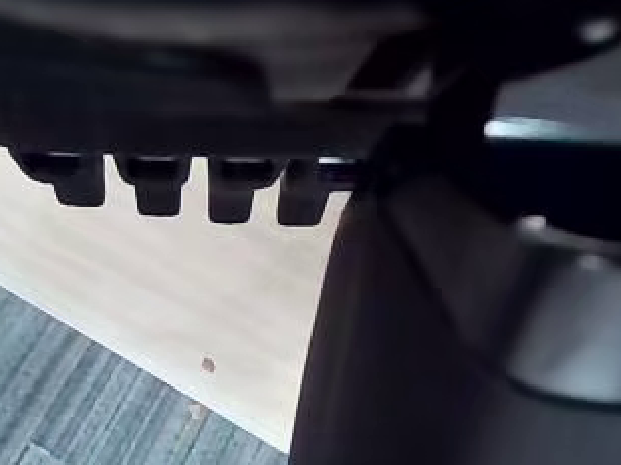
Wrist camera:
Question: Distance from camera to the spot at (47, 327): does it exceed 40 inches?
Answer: no

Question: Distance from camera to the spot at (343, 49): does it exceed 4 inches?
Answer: no

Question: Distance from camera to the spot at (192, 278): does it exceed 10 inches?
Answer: yes

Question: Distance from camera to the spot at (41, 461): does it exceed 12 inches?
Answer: yes

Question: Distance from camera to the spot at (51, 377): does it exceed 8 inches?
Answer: yes

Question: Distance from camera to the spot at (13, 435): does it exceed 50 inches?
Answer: no

